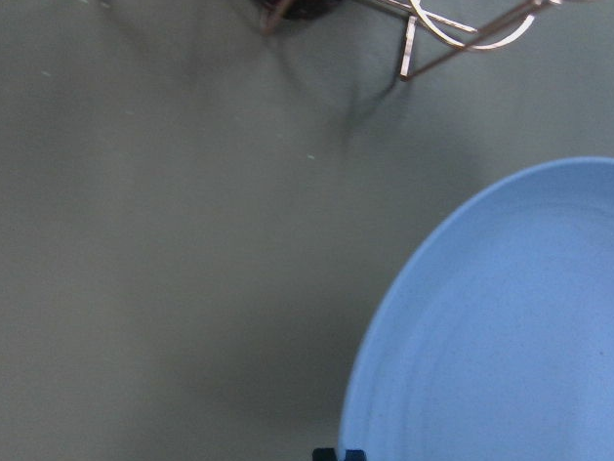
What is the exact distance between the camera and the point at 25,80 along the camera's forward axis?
0.237 metres

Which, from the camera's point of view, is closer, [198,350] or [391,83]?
[198,350]

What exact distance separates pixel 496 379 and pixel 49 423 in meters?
0.230

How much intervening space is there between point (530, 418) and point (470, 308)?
0.198 feet

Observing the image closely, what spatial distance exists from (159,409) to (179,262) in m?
0.084

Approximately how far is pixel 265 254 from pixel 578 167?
167mm

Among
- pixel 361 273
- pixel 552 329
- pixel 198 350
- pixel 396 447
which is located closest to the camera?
pixel 396 447

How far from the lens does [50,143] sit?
24.0 cm

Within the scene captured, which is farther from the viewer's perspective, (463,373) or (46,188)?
(46,188)

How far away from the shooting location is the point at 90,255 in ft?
0.804

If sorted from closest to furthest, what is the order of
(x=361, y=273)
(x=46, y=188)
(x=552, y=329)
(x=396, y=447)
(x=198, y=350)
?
(x=396, y=447), (x=552, y=329), (x=46, y=188), (x=198, y=350), (x=361, y=273)

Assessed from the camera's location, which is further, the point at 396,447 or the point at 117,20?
the point at 117,20

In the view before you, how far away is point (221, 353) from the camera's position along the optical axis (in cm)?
26.5

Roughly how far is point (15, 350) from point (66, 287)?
4.0 centimetres

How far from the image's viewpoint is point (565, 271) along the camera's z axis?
22.1 centimetres

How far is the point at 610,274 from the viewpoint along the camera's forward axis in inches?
8.76

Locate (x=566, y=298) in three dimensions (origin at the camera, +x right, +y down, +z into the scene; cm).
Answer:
(12.7, 3.3, 22.1)

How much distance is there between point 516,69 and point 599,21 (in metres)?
0.090

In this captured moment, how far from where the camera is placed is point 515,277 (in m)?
0.216

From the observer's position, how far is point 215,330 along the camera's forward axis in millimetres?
264

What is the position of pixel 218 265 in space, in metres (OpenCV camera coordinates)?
(-0.052, 0.020, 0.264)

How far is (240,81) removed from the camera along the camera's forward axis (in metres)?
0.268

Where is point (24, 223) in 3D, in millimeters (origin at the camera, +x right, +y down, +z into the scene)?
(-148, -4, 236)
